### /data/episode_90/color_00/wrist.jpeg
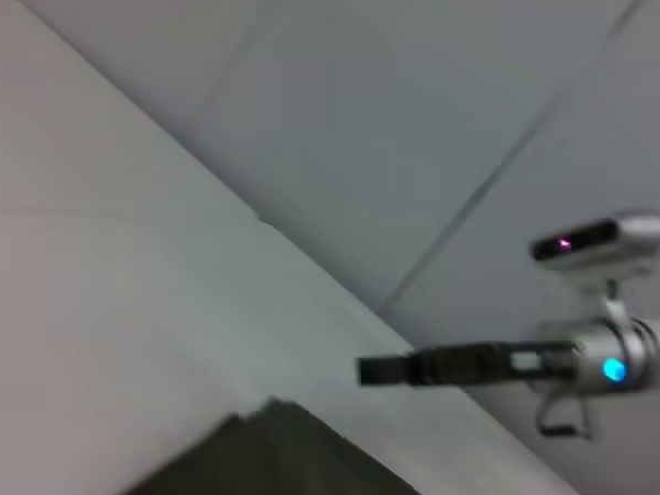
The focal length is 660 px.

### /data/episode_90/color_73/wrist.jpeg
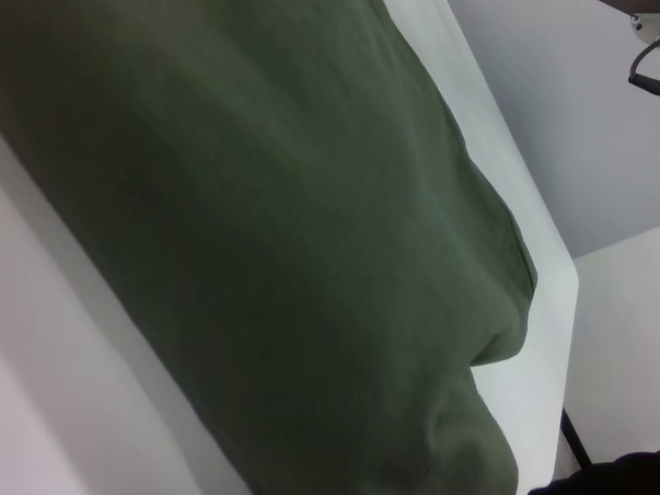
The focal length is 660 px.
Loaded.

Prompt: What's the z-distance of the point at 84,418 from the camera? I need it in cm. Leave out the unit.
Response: 15.0

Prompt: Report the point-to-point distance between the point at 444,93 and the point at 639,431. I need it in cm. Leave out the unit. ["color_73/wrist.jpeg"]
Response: 247.0

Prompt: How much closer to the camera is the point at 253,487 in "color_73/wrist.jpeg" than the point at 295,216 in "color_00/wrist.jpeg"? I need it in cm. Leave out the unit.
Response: 74.7

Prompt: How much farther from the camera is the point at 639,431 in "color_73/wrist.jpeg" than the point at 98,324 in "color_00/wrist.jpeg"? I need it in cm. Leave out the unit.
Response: 215.9

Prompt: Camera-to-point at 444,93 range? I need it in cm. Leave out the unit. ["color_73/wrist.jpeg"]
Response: 55.5

